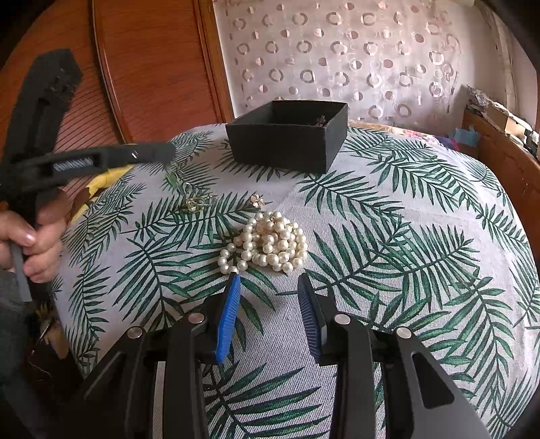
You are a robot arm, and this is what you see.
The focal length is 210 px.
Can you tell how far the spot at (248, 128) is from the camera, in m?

About 0.223 m.

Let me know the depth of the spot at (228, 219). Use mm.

About 195 mm.

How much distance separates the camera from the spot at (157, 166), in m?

About 0.333 m.

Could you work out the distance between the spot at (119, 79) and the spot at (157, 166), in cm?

About 74.8 cm.

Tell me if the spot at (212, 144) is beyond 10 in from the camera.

Yes.

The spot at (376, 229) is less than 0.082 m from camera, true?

No.

